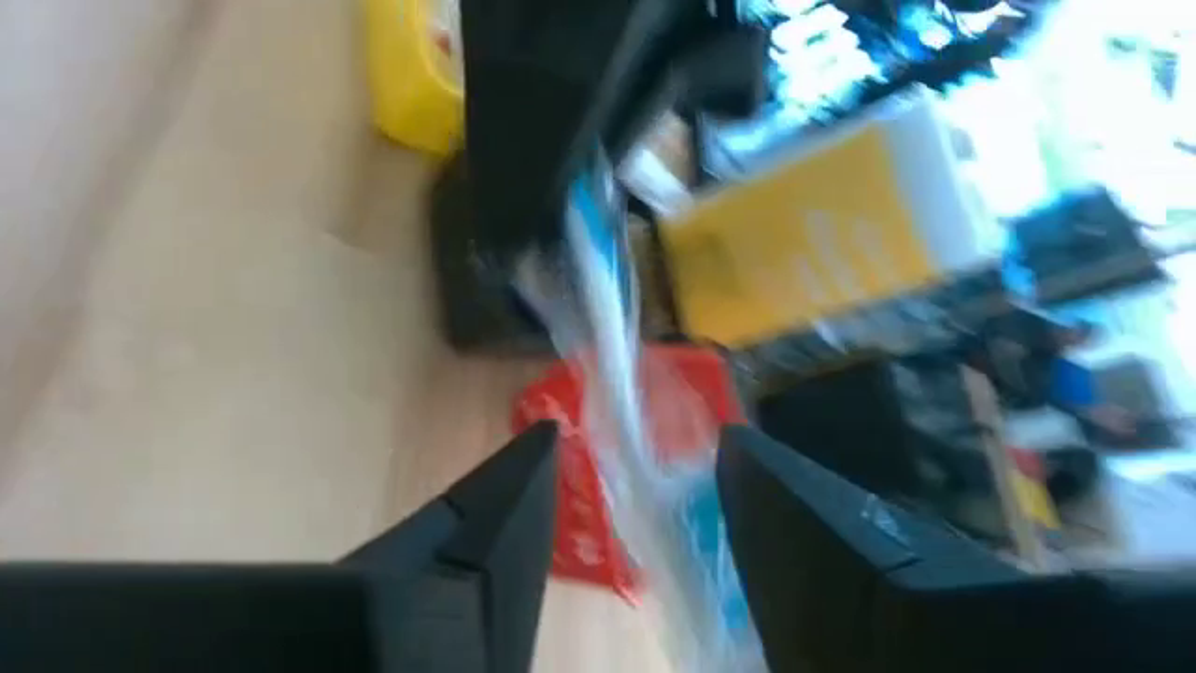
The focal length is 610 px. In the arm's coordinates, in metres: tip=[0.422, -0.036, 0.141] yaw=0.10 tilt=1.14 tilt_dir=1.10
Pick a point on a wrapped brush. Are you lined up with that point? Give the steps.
Wrapped brush: at (608, 374)
Spot straight below the gripper: (274, 546)
Error right in the picture: about -0.012 m, ignoring height (the point only appears right of the landing spot because of the viewpoint)
Error up in the picture: about 0.009 m
Picture right, in the arm's axes = (cos(yaw), sin(yaw)) = (cos(0.10), sin(0.10)) = (0.995, 0.100)
Picture up, in the arm's axes = (-sin(yaw), cos(yaw)) = (-0.100, 0.995)
Move = error right * picture right + error up * picture up = -0.012 * (0.995, 0.100) + 0.009 * (-0.100, 0.995) = (-0.013, 0.008) m
New position = tip + move = (0.422, -0.036) + (-0.013, 0.008) = (0.409, -0.028) m
Length of the move = sqrt((-0.013)^2 + 0.008^2) = 0.015 m
Lined up (within 0.02 m)? 0.015 < 0.02, so yes
